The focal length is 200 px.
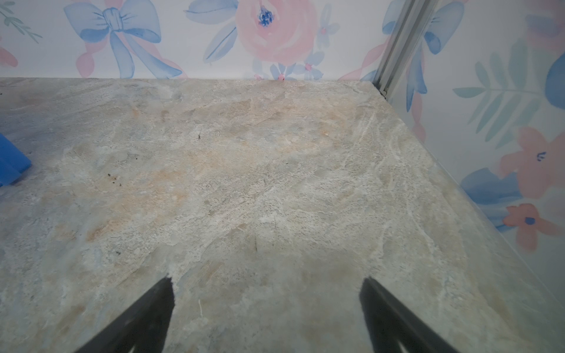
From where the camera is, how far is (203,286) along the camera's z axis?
0.16m

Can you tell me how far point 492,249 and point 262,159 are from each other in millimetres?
240

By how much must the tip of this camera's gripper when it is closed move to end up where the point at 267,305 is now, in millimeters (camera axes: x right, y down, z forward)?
(0, 42, 56)

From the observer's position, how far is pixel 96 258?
167 mm

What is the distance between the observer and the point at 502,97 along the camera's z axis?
9.50 inches

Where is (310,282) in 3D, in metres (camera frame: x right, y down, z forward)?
(0.034, 0.082, 0.162)

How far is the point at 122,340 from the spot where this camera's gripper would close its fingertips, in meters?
0.06

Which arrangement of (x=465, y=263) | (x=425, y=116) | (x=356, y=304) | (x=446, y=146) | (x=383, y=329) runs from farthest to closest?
(x=425, y=116) > (x=446, y=146) > (x=465, y=263) > (x=356, y=304) > (x=383, y=329)

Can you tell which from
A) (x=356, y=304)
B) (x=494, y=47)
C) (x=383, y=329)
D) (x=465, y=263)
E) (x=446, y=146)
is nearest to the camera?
(x=383, y=329)

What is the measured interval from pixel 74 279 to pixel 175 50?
0.36 m

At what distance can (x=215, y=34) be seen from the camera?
1.172 ft

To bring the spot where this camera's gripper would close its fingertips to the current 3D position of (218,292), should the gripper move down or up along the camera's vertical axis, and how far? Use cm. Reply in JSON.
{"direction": "down", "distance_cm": 3.5}

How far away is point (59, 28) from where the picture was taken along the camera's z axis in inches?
12.99

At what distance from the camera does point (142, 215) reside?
19.3 centimetres

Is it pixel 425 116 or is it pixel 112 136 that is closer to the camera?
pixel 112 136

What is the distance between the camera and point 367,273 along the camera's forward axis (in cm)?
16.7

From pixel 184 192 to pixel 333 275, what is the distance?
0.16 metres

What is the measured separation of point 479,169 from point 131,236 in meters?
0.42

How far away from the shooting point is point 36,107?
11.68 inches

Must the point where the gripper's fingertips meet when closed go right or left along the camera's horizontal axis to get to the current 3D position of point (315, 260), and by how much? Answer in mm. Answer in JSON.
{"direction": "right", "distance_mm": 41}

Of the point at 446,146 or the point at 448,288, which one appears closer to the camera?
the point at 448,288

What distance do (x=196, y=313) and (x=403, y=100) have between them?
0.47 meters

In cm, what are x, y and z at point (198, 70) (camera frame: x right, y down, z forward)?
(-14.0, -19.4, 39.4)

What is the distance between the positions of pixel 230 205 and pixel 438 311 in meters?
0.19

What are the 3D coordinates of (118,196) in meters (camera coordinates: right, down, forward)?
(-0.156, 0.021, 0.206)

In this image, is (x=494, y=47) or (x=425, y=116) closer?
(x=494, y=47)

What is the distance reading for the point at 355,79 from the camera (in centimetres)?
43.1
